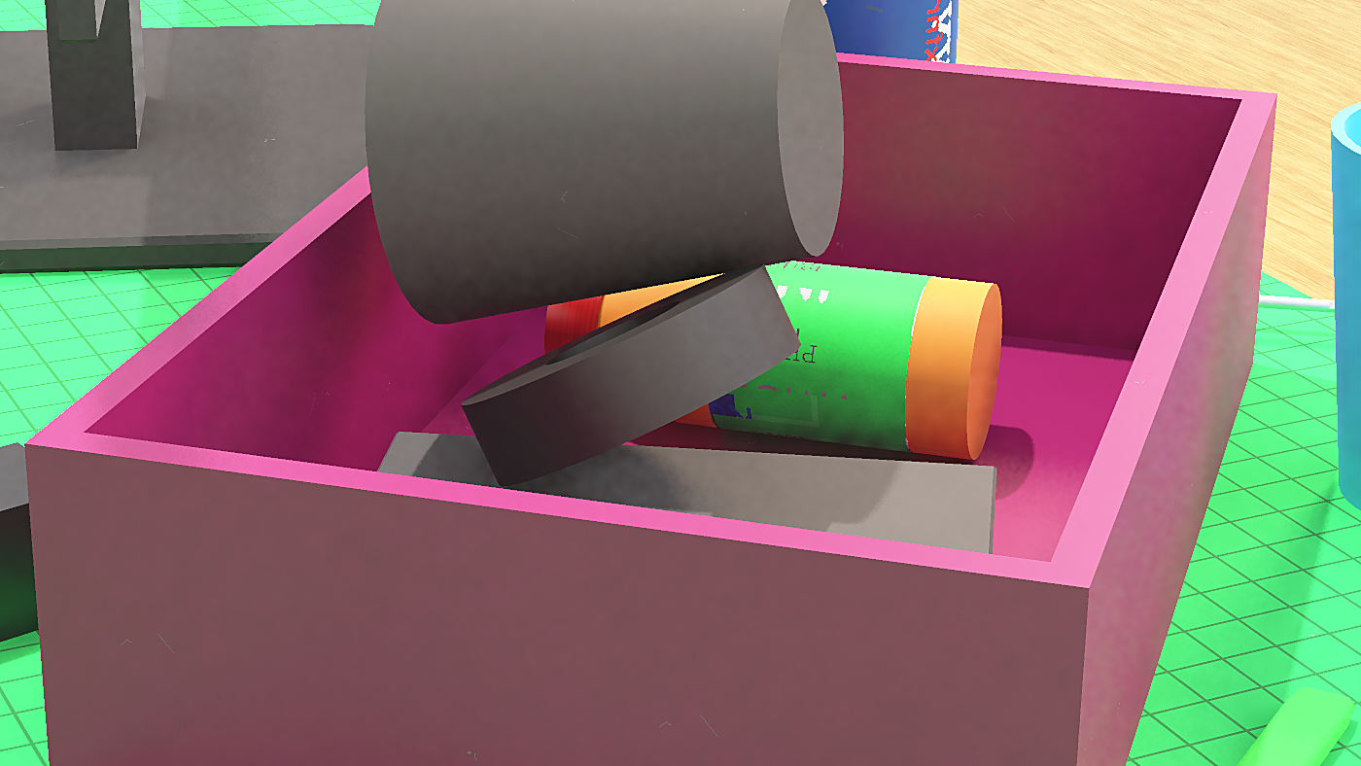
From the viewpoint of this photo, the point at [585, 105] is 65cm away.
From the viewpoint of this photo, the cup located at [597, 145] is 65cm away.
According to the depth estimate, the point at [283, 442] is 67cm from the camera.
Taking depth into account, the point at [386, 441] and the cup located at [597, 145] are 12cm apart.
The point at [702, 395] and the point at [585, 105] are 7cm apart.
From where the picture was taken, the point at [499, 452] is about 64cm away.
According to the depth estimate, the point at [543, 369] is 64cm from the camera.
